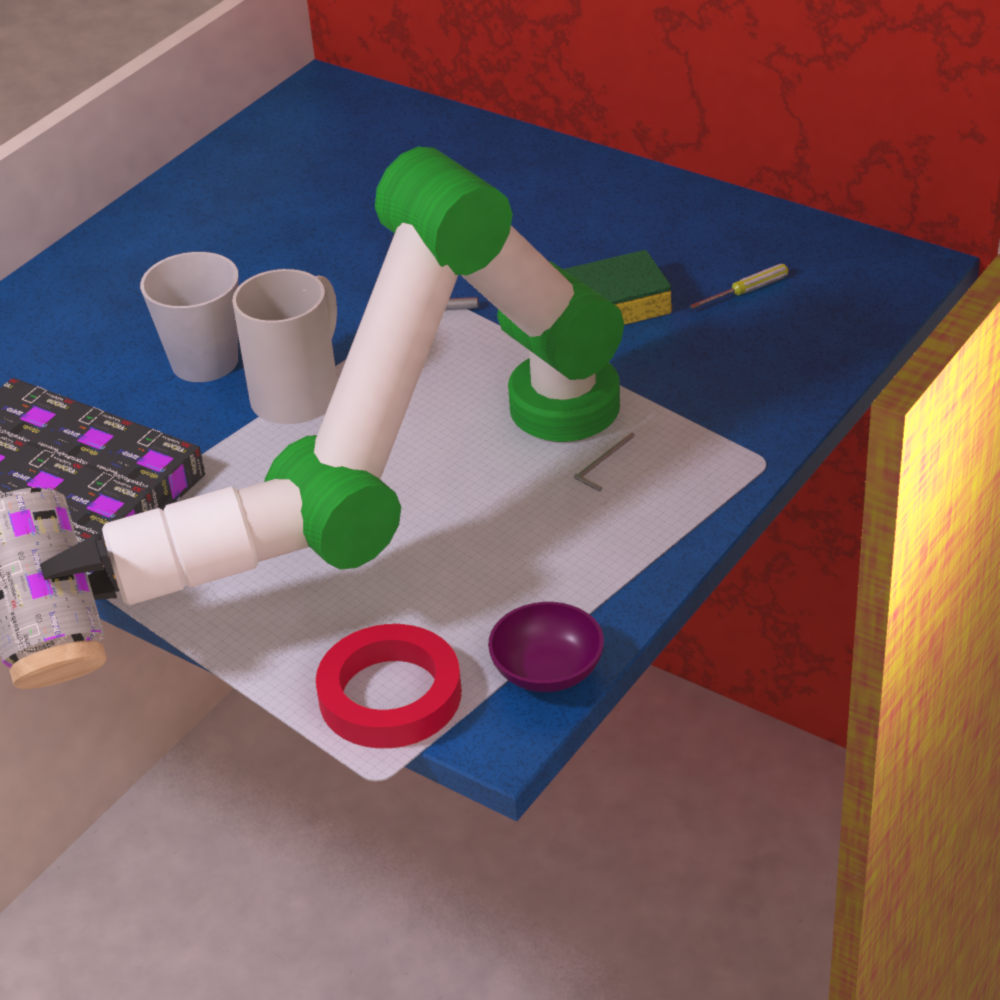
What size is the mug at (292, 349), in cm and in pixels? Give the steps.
Physical span ≈ 14.0 cm
Opposite edges: (279, 270), (305, 421)
Span in pixels = √((305 - 279)² + (421 - 270)²) = 153 px
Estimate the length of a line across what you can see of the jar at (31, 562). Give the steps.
Physical span ≈ 15.3 cm
Opposite edges: (14, 491), (61, 682)
Span in pixels = √((61 - 14)² + (682 - 491)²) = 197 px
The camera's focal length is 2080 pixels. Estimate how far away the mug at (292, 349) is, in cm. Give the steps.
Depth = focal length · physical span / span in pixels = 2080 · 14.0 / 153 = 190.3 cm
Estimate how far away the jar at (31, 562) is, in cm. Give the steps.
Depth = focal length · physical span / span in pixels = 2080 · 15.3 / 197 = 161.5 cm
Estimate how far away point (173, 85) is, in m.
2.243
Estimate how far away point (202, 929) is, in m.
2.447
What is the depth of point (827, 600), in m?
2.463
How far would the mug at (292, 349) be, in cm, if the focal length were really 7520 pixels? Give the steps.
Depth = focal length · physical span / span in pixels = 7520 · 14.0 / 153 = 688.1 cm
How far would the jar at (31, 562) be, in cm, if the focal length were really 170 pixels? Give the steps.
Depth = focal length · physical span / span in pixels = 170 · 15.3 / 197 = 13.2 cm
